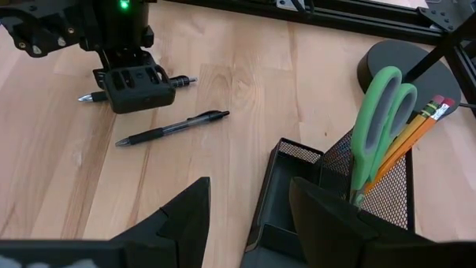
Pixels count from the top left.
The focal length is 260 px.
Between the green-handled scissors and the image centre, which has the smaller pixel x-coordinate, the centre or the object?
the centre

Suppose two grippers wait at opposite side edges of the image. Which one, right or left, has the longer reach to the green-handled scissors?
left

